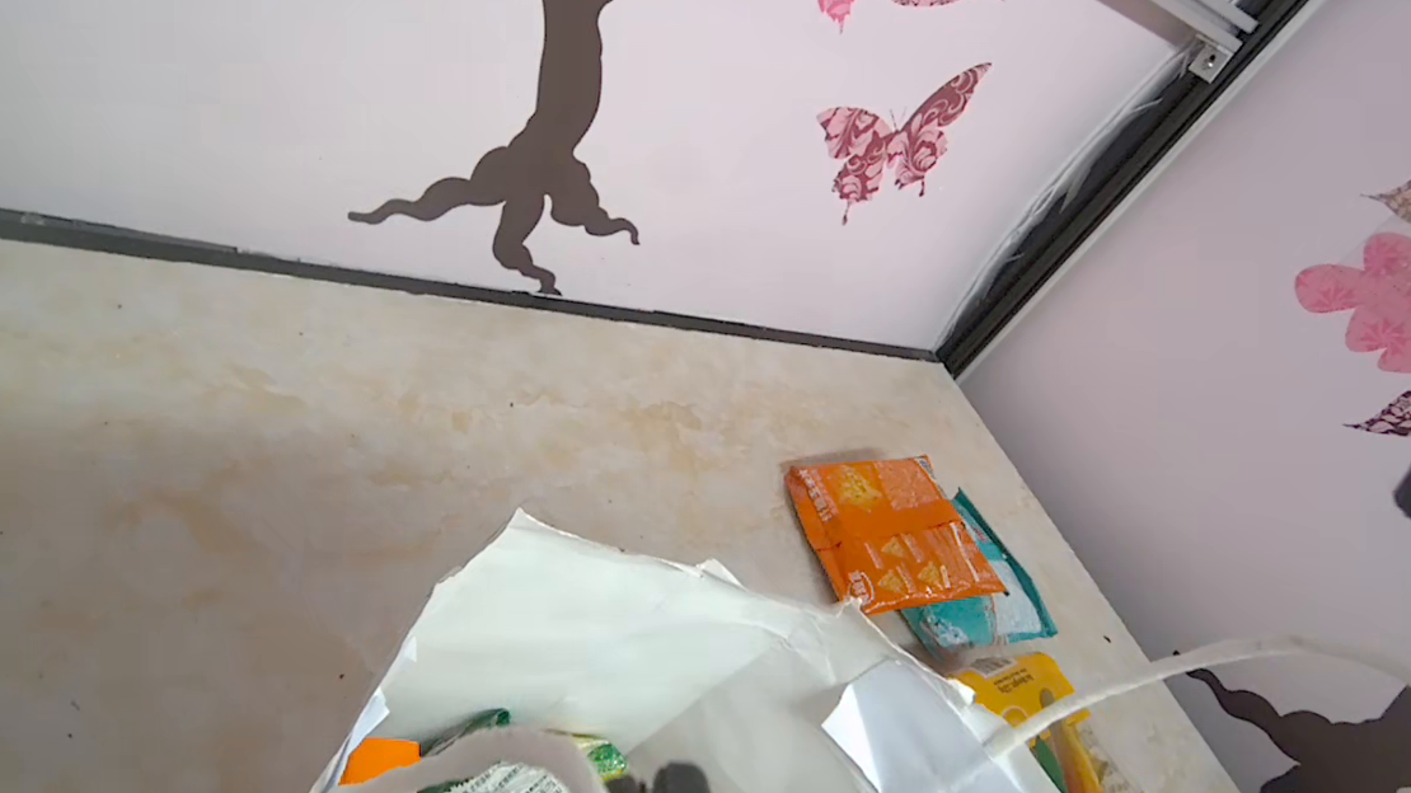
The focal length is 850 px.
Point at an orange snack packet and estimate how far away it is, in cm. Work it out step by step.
Pixel: (886, 534)
Edges: (884, 461), (905, 606)
Size in the image = sqrt((905 - 884)^2 + (606 - 461)^2) = 147 px
Physical size: about 11.9 cm
Distance = focal length * physical size / size in the image = 850 * 11.9 / 147 = 68.8 cm
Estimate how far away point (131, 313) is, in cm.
52.1
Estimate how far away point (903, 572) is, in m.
0.652
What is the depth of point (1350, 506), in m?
0.734
